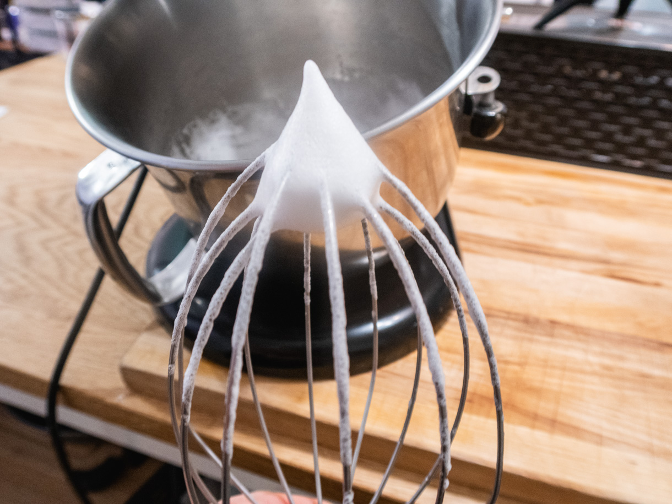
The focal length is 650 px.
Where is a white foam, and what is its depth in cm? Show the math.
Pixel: (319, 161)
Opposite edges: (314, 61), (316, 231)
Size in the image = √((316 − 314)² + (231 − 61)²) = 170 px
Physical size ≈ 6.1 cm
Distance = focal length × physical size / size in the image = 650 × 6.1 / 170 = 23.3 cm
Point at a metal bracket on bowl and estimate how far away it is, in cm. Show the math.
Pixel: (108, 240)
Opposite edges: (86, 165), (164, 302)
Size in the image = √((164 − 86)² + (302 − 165)²) = 158 px
Physical size ≈ 9.0 cm
Distance = focal length × physical size / size in the image = 650 × 9.0 / 158 = 37.0 cm
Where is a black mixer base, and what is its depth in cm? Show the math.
Pixel: (290, 305)
Opposite edges: (158, 308), (448, 310)
Size in the image = √((448 − 158)² + (310 − 308)²) = 290 px
Physical size ≈ 18.2 cm
Distance = focal length × physical size / size in the image = 650 × 18.2 / 290 = 40.8 cm
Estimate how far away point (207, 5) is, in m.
0.474
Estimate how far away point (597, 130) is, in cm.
57.0
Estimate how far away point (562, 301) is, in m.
0.460
